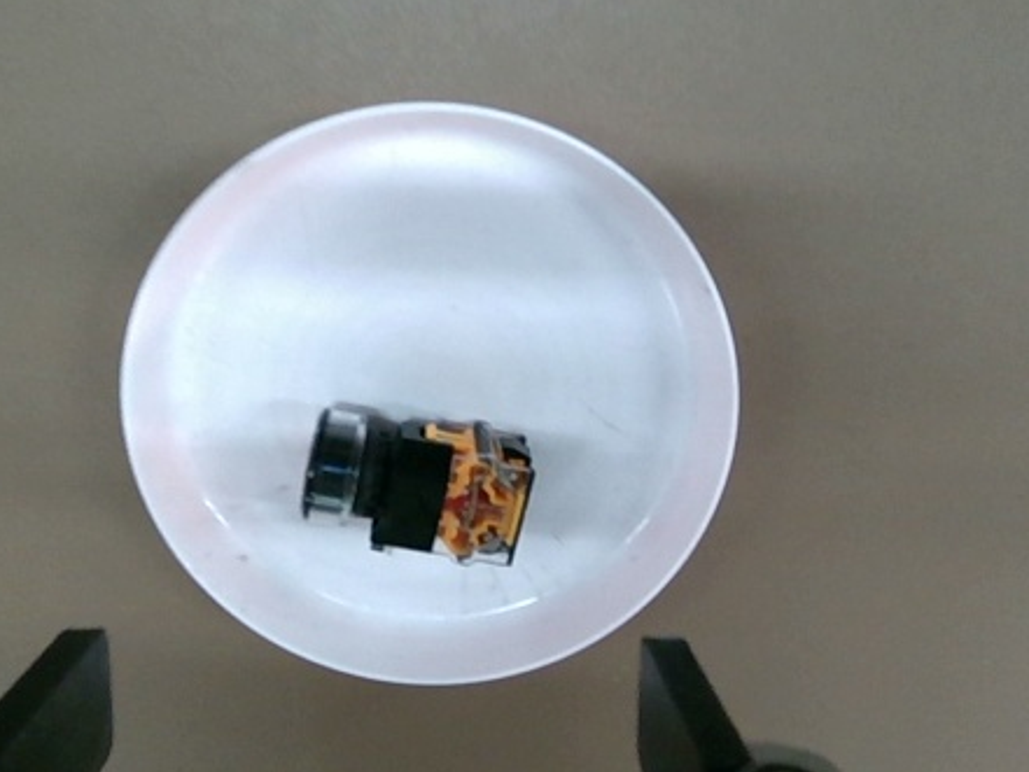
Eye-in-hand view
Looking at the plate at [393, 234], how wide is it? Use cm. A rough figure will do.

18 cm

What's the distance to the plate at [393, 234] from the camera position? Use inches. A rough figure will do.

11 in

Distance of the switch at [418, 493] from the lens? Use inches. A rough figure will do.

10 in

